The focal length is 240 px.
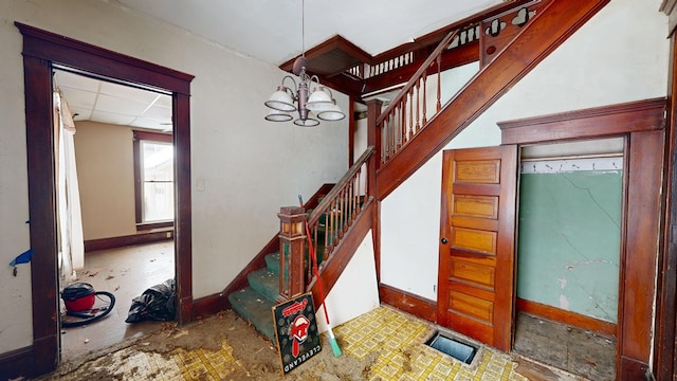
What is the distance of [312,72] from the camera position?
368 cm

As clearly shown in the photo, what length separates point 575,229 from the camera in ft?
8.98

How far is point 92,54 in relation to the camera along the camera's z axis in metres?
2.13

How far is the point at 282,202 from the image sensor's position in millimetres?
3535

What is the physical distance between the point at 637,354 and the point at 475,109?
2241 mm

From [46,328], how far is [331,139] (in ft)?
12.3

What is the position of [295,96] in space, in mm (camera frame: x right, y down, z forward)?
(-354, -774, 2000)

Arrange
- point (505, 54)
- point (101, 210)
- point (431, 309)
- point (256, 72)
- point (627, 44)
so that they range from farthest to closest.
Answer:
point (101, 210)
point (256, 72)
point (431, 309)
point (505, 54)
point (627, 44)

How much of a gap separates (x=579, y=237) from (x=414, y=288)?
1924mm

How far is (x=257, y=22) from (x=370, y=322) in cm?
343

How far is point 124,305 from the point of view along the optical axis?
305cm

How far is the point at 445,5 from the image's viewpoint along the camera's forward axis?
235cm

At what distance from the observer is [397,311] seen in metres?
2.93

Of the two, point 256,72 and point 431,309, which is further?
point 256,72

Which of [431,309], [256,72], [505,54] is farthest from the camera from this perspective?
[256,72]

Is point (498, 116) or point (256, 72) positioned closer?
point (498, 116)

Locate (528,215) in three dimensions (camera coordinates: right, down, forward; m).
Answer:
(2.37, 0.31, 3.02)

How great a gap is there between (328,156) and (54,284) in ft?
11.0

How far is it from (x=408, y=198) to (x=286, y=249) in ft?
5.01

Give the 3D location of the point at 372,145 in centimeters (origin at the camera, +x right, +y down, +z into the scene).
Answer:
(45, -58, 314)

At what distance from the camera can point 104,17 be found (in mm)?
2170

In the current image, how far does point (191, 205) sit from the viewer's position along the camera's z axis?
107 inches

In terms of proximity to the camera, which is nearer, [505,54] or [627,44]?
[627,44]
